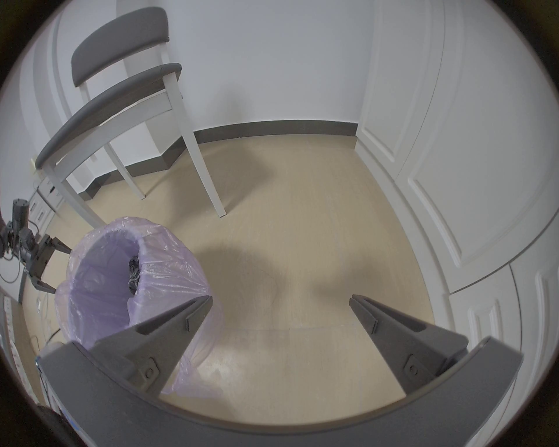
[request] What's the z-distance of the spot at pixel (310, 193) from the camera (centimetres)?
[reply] About 53.9 cm from the camera.
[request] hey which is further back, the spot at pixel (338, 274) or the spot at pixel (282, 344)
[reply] The more distant is the spot at pixel (338, 274).
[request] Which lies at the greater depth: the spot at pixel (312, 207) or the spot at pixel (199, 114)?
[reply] the spot at pixel (199, 114)
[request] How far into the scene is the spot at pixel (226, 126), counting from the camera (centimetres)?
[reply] It's about 80.7 cm away.
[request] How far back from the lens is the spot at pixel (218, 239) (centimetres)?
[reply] Around 43.7 cm.
